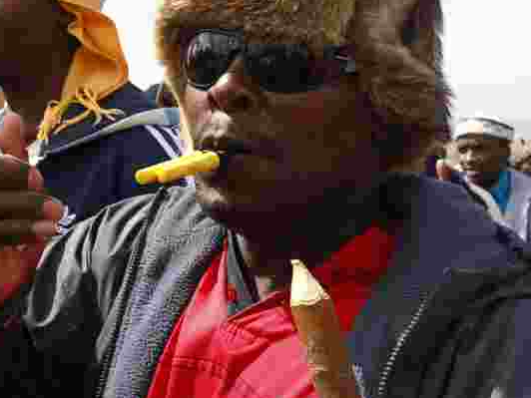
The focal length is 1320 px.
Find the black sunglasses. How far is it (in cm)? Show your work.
Location: (262, 62)
Opposite edges: (184, 54), (355, 71)
Size in the image = sqrt((355 - 184)^2 + (71 - 54)^2) = 172 px
Actual size ≈ 15.8 cm
Distance from the camera = focal length * actual size / size in the image = 1320 * 15.8 / 172 = 121.3 cm
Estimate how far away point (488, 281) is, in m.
1.111
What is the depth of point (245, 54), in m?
1.197
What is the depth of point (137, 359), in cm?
118.3
